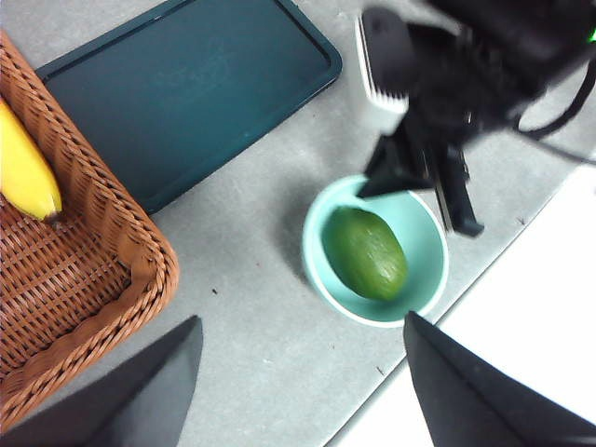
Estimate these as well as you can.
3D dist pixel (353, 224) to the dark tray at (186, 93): 20.1 centimeters
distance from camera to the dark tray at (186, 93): 40.2 centimeters
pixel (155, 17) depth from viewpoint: 41.7 centimeters
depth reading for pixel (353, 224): 36.7 centimeters
